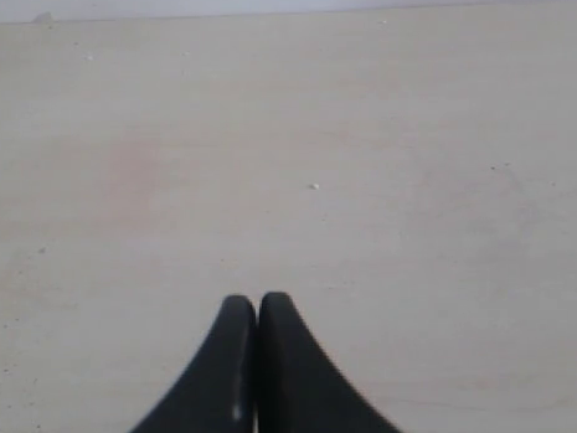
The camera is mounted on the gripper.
- Does the point at [11, 5] or the point at [371, 335] sit farther from the camera?
- The point at [11, 5].
- I want to know how far the point at [108, 371] is from the camera. In centimetres, please.
- 31.7 cm.
- Camera distance of the point at [60, 123] in centimetres?
- 49.3 cm.
- how far is the point at [108, 371] from the point at [11, 5] in real life
In centimetres, please.
- 48.0 cm.
- Please report the distance between the lens and the point at [6, 150]. In centimetres, please.
- 46.4 cm.
- What is the distance between the point at [6, 150] and the point at [226, 174], measured point to point in centimetres?
- 17.6 cm.
- Depth to the point at [97, 292], please. In centimetres, please.
- 35.6 cm.
- What's the distance from my viewpoint to the point at [226, 174] in centimetres?
- 43.9 cm.
